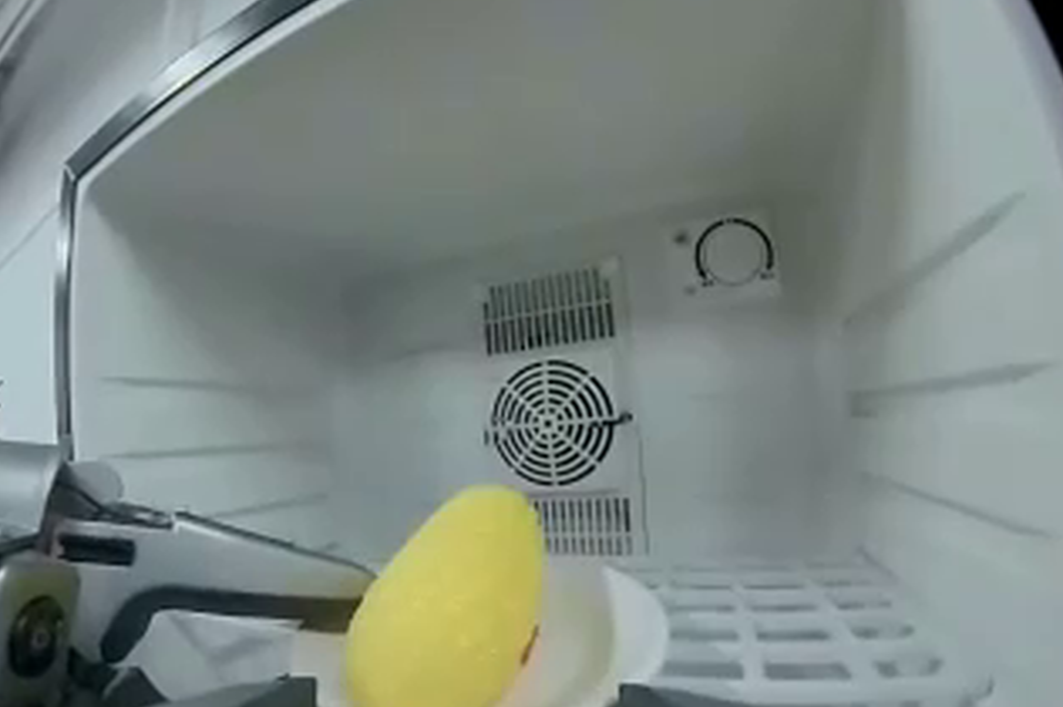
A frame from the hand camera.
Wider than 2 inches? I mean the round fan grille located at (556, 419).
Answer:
Yes
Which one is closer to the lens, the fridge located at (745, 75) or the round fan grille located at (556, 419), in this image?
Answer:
The fridge is the nearer one.
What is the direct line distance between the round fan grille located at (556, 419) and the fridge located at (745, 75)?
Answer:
It's about 21.1 centimetres.
